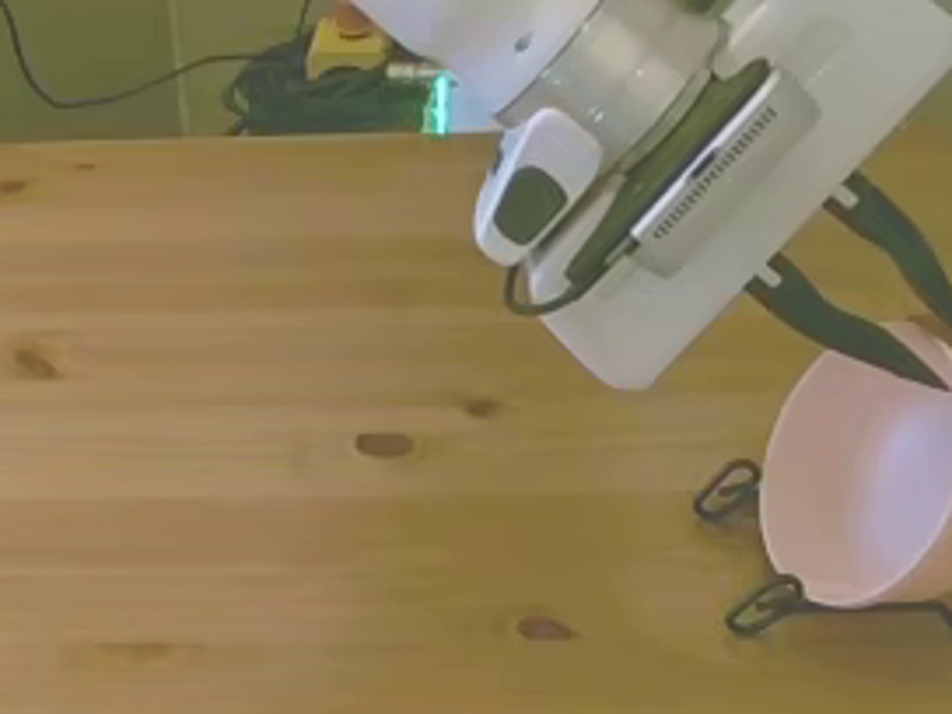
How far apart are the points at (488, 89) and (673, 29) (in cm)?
7.4
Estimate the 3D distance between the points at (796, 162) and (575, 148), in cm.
9.0
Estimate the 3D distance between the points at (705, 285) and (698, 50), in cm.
9.8
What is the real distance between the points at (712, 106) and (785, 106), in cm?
3.1
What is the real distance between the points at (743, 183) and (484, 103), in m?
0.108
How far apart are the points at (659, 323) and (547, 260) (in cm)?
5.5
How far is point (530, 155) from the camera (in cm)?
54.2
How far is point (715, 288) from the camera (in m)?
0.563
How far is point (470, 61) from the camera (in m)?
0.540
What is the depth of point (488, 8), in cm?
52.3
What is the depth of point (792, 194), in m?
0.550
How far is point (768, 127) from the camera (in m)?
0.545
